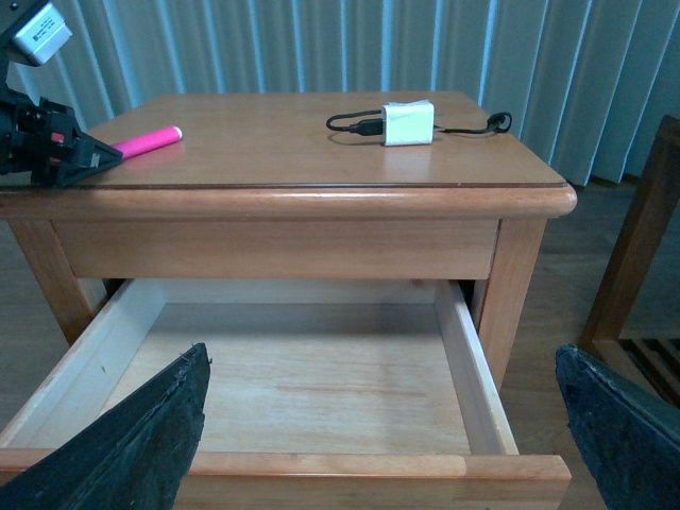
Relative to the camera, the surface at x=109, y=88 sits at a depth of 133.4 centimetres.
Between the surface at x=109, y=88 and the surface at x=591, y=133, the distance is 154.2 centimetres.
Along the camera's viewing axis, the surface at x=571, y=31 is 120.1 centimetres out.
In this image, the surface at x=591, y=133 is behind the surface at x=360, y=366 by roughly 90.8 centimetres.
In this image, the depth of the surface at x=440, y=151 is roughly 38.9 centimetres.
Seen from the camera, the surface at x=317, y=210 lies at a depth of 32.5 centimetres.
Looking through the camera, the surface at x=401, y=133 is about 40.1 centimetres away.
